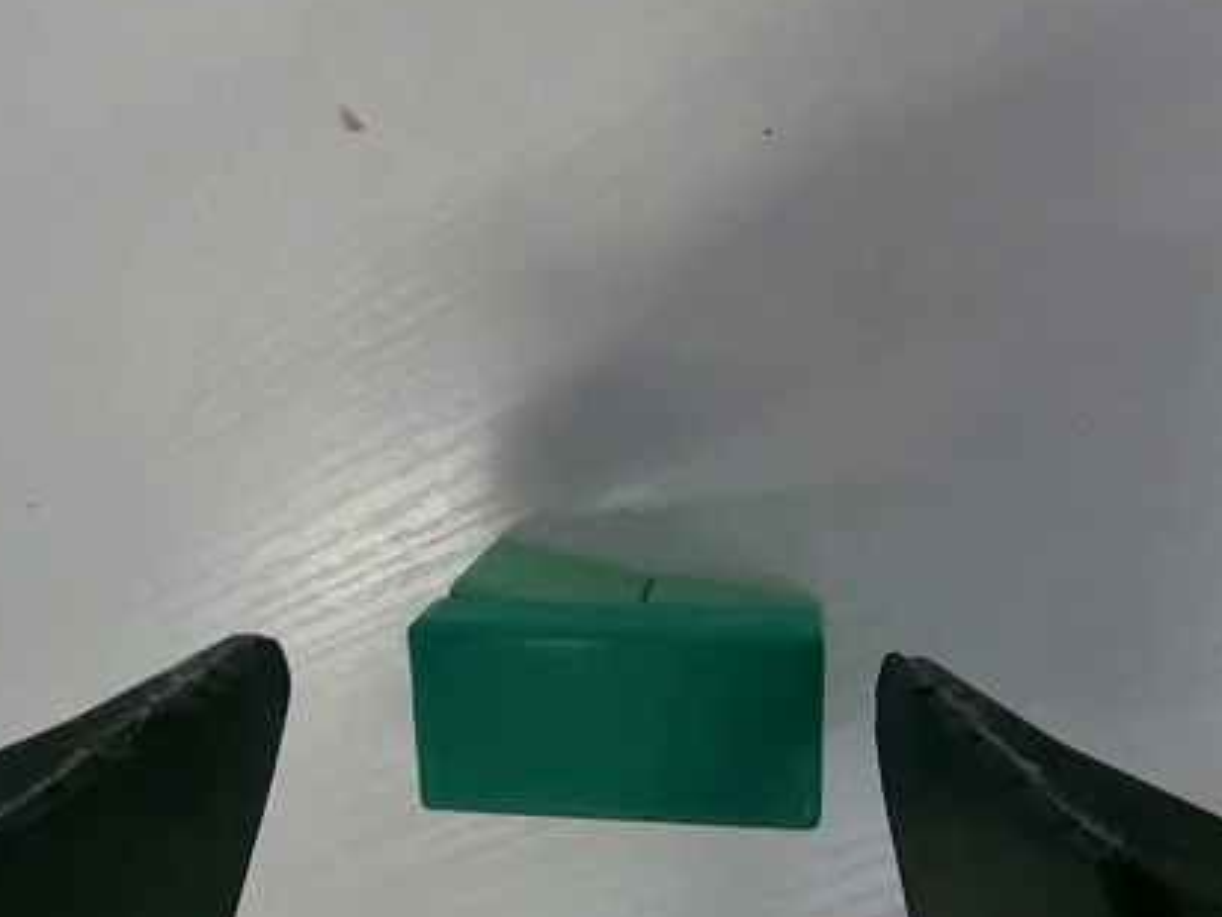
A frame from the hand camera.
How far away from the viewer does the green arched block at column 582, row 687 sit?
16.5 centimeters
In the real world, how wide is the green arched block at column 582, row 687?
5.8 centimeters
